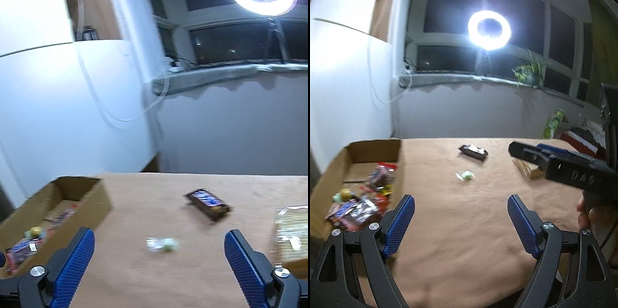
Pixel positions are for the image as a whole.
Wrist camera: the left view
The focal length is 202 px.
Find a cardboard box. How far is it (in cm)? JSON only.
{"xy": [91, 208], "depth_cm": 33.3}
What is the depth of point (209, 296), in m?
0.192
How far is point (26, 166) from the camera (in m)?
0.380
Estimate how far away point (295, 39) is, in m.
0.892
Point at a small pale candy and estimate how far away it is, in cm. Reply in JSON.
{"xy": [162, 244], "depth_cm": 28.1}
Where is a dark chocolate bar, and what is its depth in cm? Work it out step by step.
Location: (208, 204)
Edges: (200, 210), (214, 194)
Size in pixels = sqrt((214 - 200)^2 + (210 - 194)^2) = 21 px
True size: about 3.4 cm
Distance = focal length * true size / size in pixels = 202 * 3.4 / 21 = 32.7 cm
